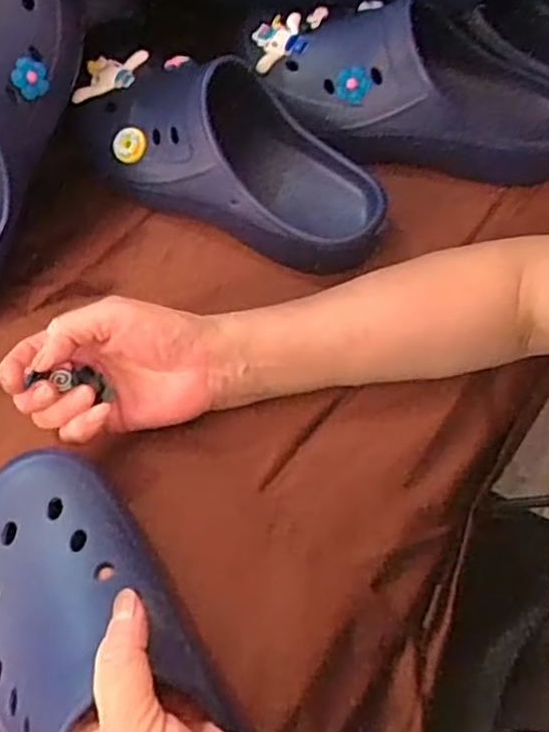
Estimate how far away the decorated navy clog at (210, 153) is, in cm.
52.3
